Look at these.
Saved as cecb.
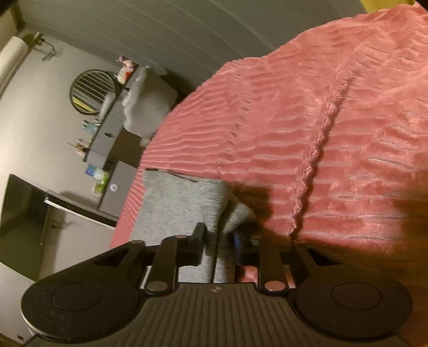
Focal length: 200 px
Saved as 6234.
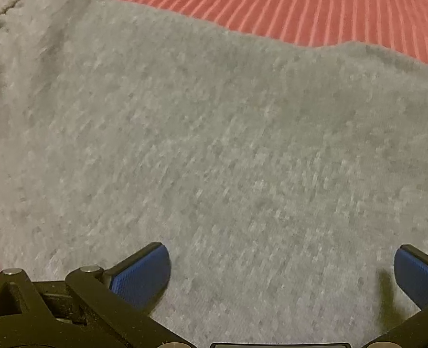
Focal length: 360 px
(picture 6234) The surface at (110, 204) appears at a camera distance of 0.180m.
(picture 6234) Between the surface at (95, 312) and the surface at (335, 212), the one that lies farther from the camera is the surface at (335, 212).
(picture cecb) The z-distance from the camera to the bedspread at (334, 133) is 0.131m.
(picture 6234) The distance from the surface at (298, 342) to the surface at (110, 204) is 0.113m.
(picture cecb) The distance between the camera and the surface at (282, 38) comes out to 0.640m.
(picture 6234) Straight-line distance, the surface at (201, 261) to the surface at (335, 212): 0.072m.
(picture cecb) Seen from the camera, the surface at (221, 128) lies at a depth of 0.265m.
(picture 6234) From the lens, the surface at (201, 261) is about 0.163m away.
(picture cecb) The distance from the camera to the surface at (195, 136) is 0.319m.
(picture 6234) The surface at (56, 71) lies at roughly 0.233m from the camera.
